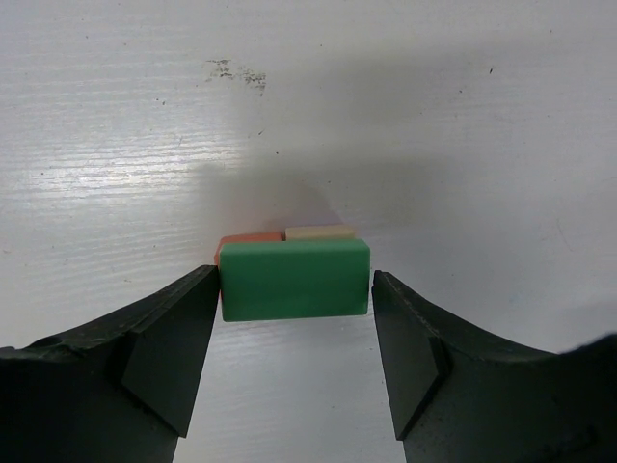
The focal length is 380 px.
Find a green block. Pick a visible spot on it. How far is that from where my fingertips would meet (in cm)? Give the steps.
Where the fingertips would meet: pixel (293, 277), depth ≈ 14.9 cm
Green block: pixel (283, 279), depth ≈ 14.5 cm
Ahead = object depth − fingertip depth = 14.5 − 14.9 = -0.4 cm
Right of the fingertips ≈ -0.3 cm
Down from the fingertips ≈ 0.0 cm
Straight-line distance = √(ahead² + right² + down²) = √((-0.4)² + (-0.3)² + 0.0²) = 0.5 cm
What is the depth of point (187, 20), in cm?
16.2
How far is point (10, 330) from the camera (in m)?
0.185
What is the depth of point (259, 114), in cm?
17.5
